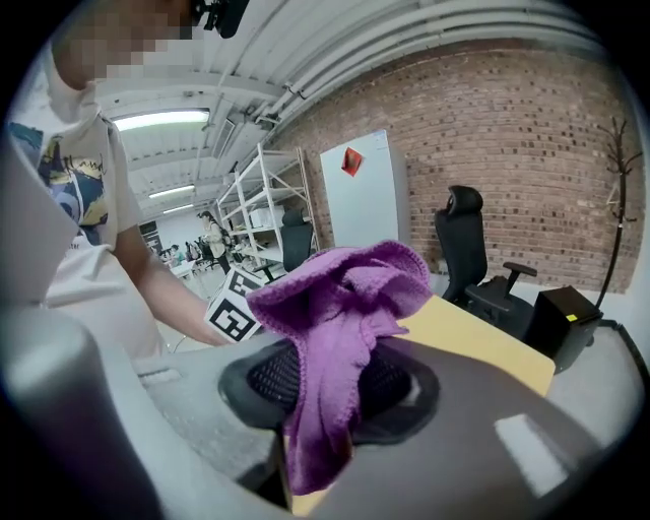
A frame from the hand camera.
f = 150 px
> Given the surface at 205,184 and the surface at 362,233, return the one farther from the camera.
the surface at 205,184
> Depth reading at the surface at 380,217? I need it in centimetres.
about 92.5 cm
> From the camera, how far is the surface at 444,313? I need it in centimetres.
about 42.2 cm
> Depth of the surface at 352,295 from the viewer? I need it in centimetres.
about 8.3 cm
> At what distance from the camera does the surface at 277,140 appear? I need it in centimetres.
about 207.8 cm
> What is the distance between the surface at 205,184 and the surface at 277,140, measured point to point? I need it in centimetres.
about 328.8 cm
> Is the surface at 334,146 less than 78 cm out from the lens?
no
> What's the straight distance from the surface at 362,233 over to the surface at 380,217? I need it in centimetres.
about 17.6 cm
